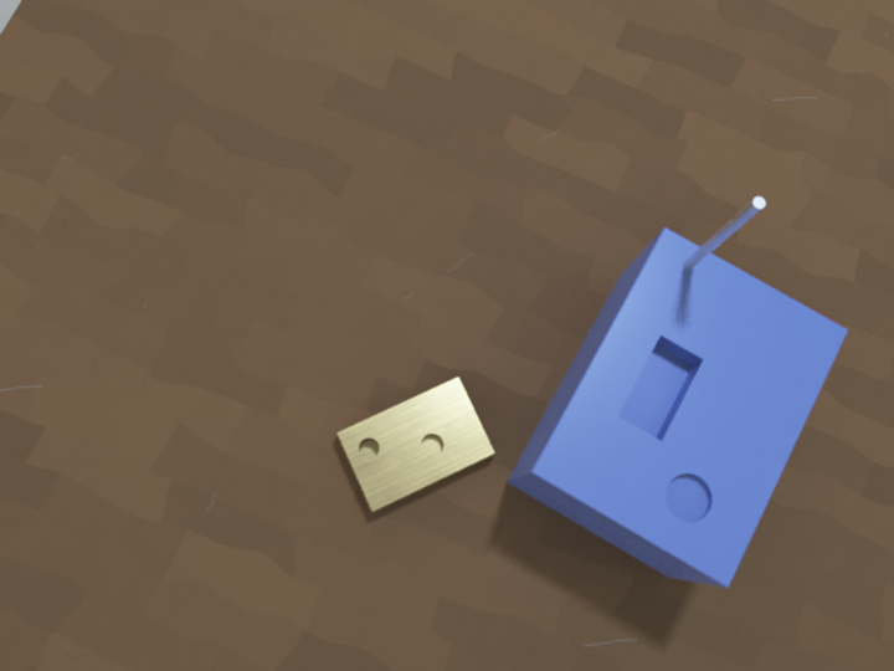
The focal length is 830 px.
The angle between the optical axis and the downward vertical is 14 deg.
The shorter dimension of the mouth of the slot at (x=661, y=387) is 2.0 centimeters.
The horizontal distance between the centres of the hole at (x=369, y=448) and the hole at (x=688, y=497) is 12.9 centimeters.
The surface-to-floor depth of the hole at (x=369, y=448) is 0.9 centimeters.
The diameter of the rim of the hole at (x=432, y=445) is 1.1 centimeters.
